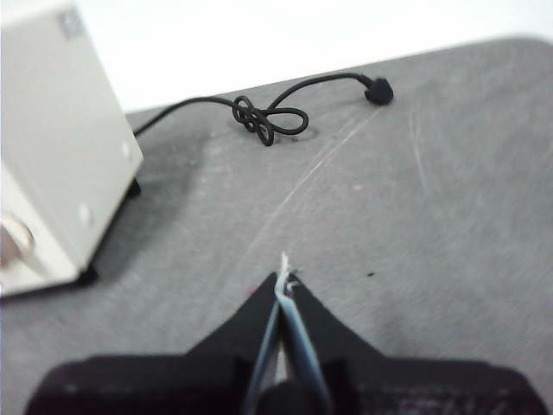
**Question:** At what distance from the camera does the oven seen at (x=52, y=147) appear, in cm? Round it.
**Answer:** 30 centimeters.

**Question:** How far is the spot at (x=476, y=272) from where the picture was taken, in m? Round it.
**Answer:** 0.27 meters.

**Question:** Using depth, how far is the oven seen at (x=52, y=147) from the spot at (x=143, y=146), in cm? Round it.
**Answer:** 29 centimeters.

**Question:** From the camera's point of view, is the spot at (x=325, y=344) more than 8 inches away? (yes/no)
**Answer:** No.

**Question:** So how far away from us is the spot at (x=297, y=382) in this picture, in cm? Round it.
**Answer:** 8 centimeters.

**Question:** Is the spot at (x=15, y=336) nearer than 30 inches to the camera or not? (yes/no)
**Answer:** Yes.

